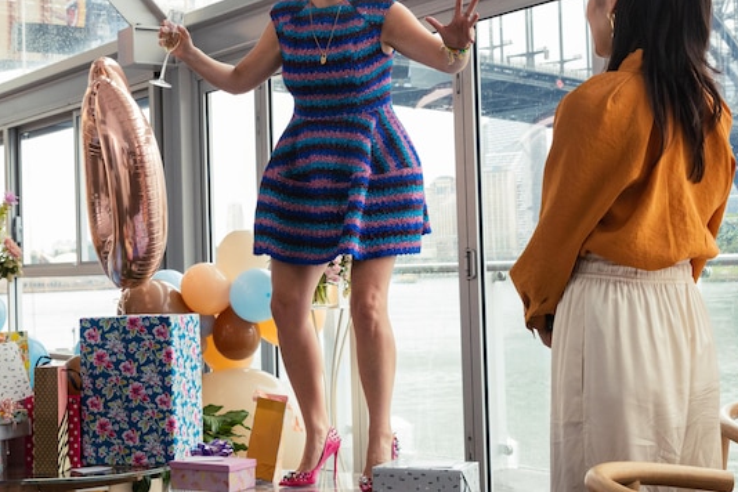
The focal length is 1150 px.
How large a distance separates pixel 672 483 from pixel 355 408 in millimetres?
2716

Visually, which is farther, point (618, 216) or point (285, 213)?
point (285, 213)

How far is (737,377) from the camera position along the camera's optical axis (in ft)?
11.1

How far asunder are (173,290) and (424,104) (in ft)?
3.97

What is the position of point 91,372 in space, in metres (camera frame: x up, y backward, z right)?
(-0.37, -3.31, -0.81)

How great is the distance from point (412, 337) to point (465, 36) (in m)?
2.00

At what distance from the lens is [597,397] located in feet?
6.17

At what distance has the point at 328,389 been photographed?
15.2ft

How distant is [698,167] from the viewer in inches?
77.6

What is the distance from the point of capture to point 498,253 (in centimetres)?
405

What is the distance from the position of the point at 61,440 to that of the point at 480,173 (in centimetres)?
172

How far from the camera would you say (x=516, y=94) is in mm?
4001

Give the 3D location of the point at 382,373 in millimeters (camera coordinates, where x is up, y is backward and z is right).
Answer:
(-320, -2888, 32)

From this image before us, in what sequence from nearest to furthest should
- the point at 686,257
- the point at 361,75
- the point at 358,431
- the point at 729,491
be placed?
the point at 729,491 < the point at 686,257 < the point at 361,75 < the point at 358,431

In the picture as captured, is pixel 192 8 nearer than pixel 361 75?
No

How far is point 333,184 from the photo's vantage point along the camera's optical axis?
2827 mm

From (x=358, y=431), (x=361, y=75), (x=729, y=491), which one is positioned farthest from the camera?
(x=358, y=431)

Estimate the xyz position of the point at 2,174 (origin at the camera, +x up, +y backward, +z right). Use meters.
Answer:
(0.51, -8.09, -2.63)

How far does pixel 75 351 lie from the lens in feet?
15.8

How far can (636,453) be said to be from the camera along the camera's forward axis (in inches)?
73.3

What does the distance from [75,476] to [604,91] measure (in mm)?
1976

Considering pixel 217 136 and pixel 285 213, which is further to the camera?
pixel 217 136

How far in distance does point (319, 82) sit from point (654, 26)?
3.56 ft
